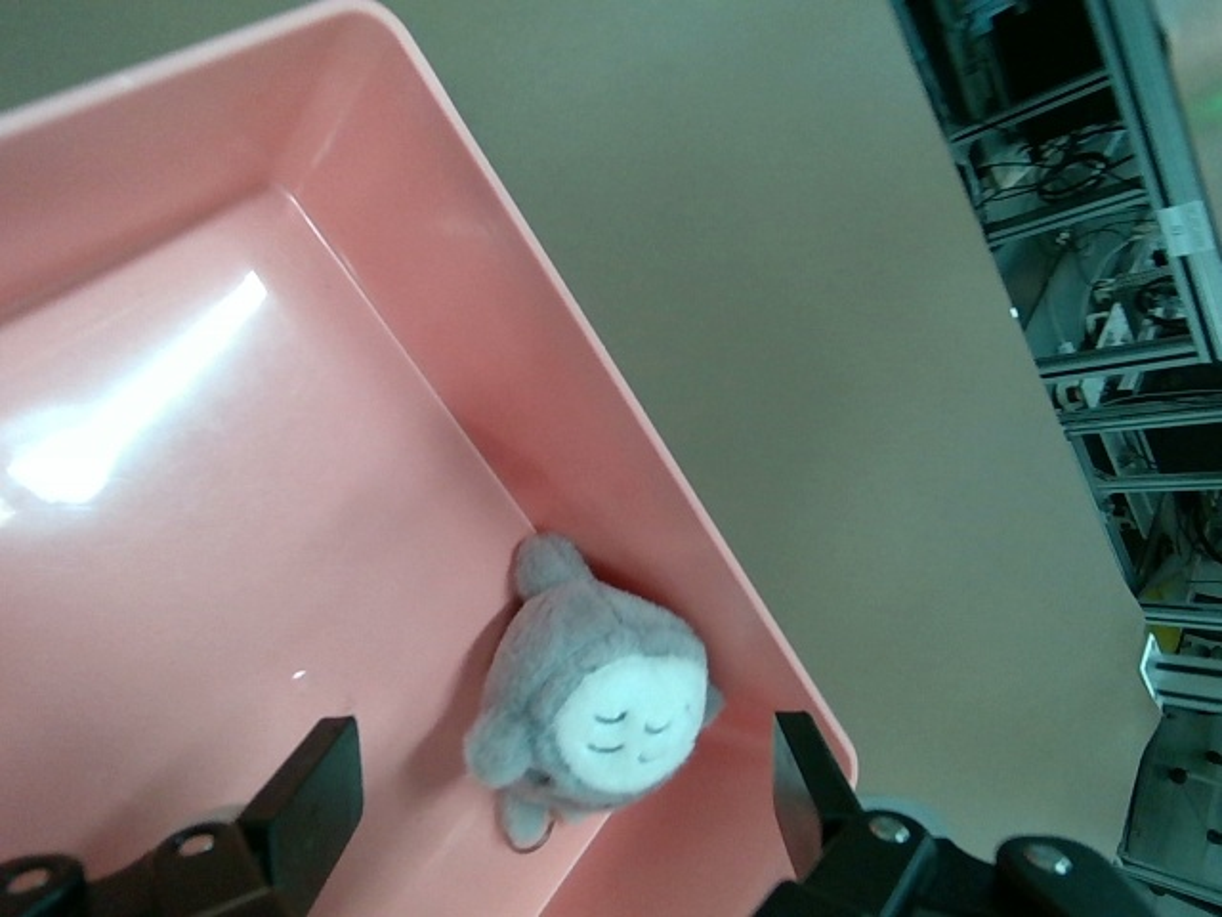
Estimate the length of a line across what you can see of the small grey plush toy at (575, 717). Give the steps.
Physical size ≈ 7.9 cm
Opposite edges: (495, 660), (665, 781)
Size in the image = √((665 − 495)² + (781 − 660)²) = 209 px
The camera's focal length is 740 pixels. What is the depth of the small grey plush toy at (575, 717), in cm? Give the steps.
Distance = focal length × physical size / size in the image = 740 × 7.9 / 209 = 28.0 cm
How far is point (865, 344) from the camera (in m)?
0.494
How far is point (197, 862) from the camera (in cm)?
10.1
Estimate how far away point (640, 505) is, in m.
0.271
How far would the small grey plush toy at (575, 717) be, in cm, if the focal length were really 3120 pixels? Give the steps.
Distance = focal length × physical size / size in the image = 3120 × 7.9 / 209 = 117.9 cm
